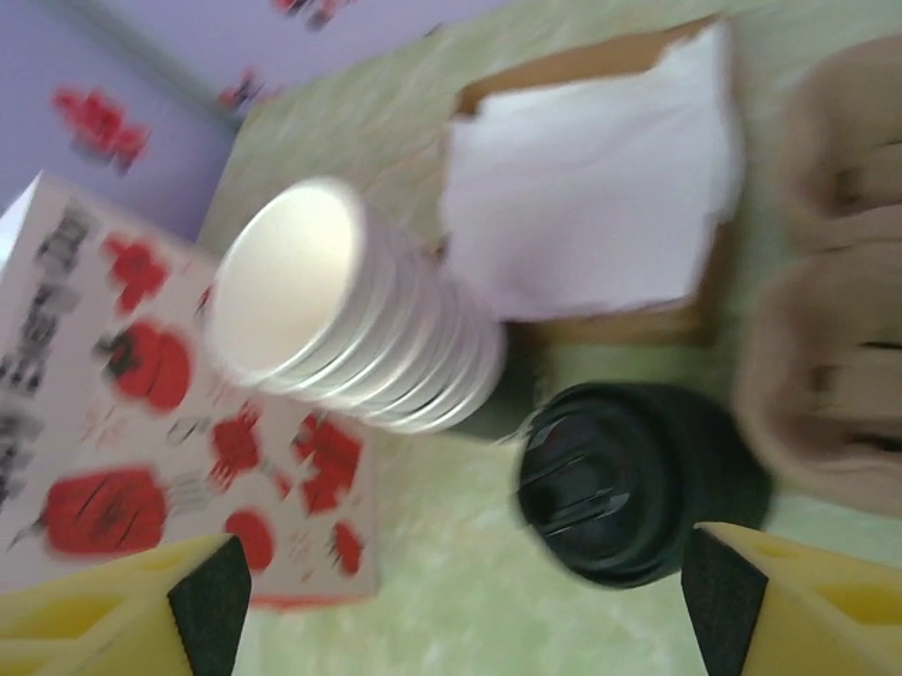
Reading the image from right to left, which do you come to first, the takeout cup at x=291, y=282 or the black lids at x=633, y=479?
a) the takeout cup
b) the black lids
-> b) the black lids
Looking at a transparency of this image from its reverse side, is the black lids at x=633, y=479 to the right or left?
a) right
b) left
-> b) left
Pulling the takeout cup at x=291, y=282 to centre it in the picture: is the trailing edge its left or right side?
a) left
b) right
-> a) left
